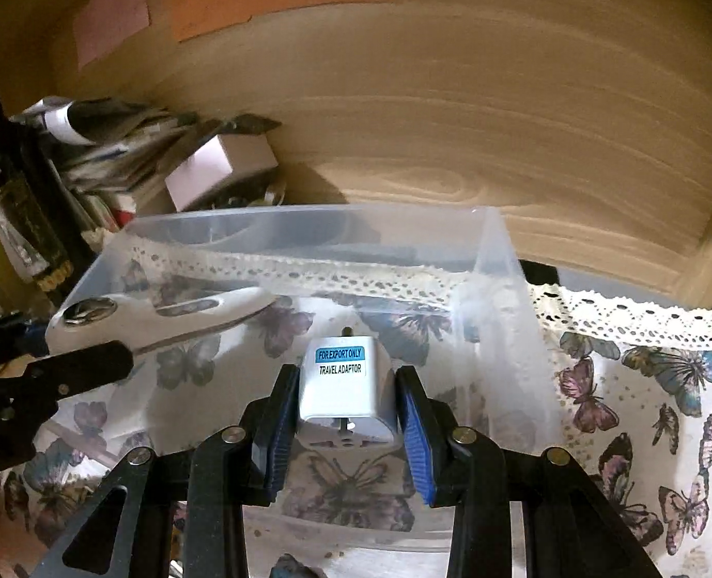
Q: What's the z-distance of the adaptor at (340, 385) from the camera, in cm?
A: about 9.2 cm
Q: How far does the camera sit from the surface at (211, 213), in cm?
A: about 18.8 cm
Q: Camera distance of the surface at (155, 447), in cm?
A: about 14.7 cm
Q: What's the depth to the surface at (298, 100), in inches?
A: about 9.0 in
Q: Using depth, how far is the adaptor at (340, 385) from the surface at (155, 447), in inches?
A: about 5.7 in
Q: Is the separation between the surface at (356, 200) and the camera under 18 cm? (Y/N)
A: N
